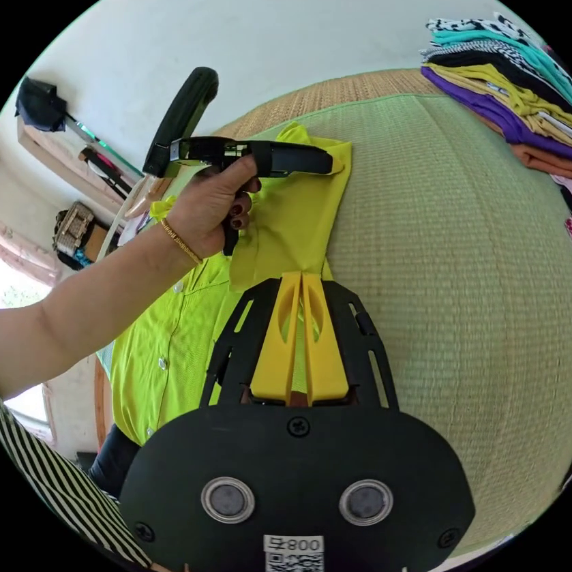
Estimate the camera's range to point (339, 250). 20.0 cm.
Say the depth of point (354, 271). 18.5 cm.
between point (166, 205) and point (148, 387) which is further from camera Point (166, 205).
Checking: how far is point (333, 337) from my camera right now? 7.7 cm.
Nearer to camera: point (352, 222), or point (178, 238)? Point (178, 238).
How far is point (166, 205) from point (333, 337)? 60.2 cm.
